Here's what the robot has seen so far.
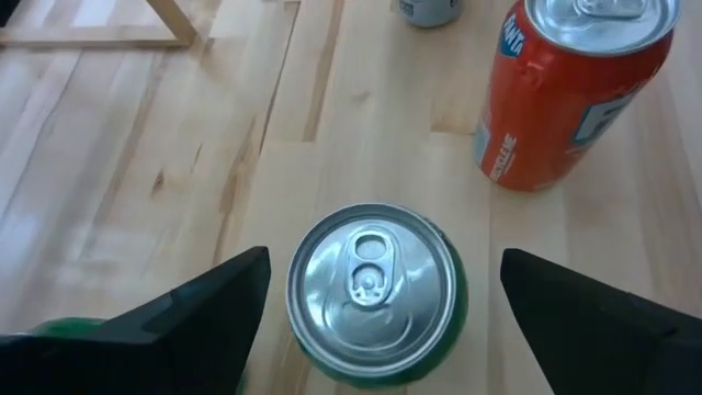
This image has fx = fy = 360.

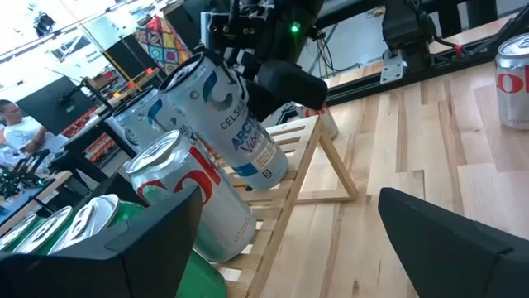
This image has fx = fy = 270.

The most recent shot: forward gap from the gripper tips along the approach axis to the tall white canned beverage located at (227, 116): 143 mm
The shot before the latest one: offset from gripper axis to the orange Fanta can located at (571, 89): 77 mm right, 49 mm up
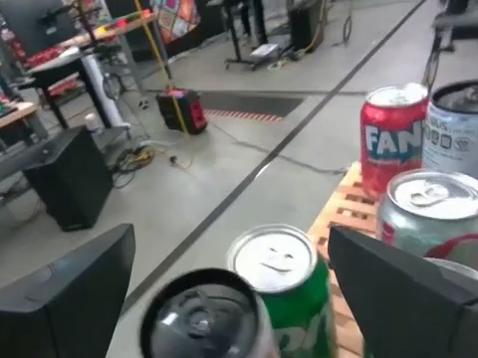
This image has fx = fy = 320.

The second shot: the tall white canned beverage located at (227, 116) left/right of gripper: left
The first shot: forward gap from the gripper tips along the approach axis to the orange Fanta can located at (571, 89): 52 mm
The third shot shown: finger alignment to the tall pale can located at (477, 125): 164 mm right, 20 mm up
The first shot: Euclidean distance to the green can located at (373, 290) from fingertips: 10 mm
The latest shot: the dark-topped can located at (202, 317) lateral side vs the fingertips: left
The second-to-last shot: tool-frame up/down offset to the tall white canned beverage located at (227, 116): 2 mm up
